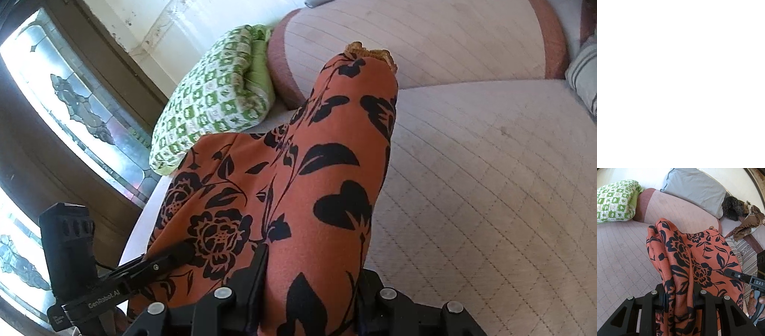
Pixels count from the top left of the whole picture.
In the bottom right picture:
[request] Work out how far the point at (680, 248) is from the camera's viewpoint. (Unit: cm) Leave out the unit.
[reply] 10
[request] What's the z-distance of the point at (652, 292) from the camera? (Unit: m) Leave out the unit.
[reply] 0.07
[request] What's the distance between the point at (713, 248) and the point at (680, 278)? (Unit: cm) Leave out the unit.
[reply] 14
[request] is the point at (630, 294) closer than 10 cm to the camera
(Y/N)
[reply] N
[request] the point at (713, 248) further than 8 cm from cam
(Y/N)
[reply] Y
